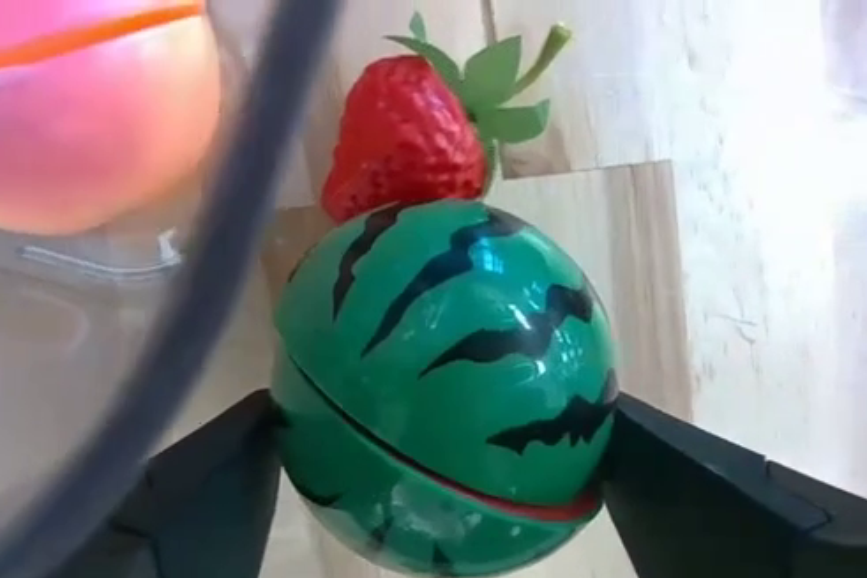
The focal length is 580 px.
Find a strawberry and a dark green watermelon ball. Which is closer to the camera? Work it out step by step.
Strawberry: pixel (428, 121), depth ≈ 10.2 cm
Dark green watermelon ball: pixel (447, 389), depth ≈ 7.7 cm
Comparison: 7.7 < 10.2
Answer: dark green watermelon ball
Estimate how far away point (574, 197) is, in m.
0.137
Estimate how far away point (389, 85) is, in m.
0.104
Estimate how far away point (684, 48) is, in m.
0.138
